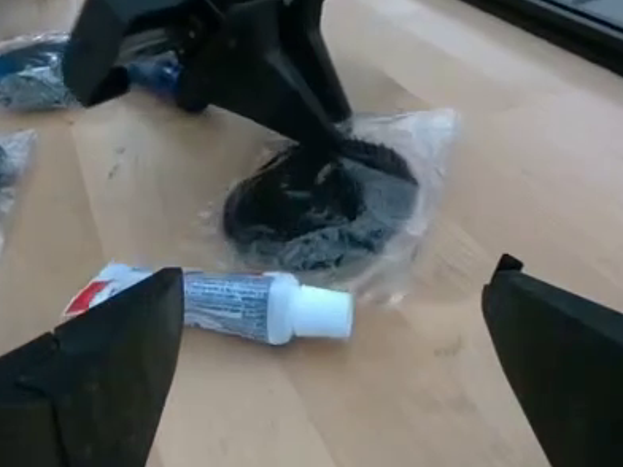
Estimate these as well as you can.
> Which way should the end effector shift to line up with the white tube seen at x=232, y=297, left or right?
Left.
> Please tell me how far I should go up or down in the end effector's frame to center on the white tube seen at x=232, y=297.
Down by 3.8 cm.
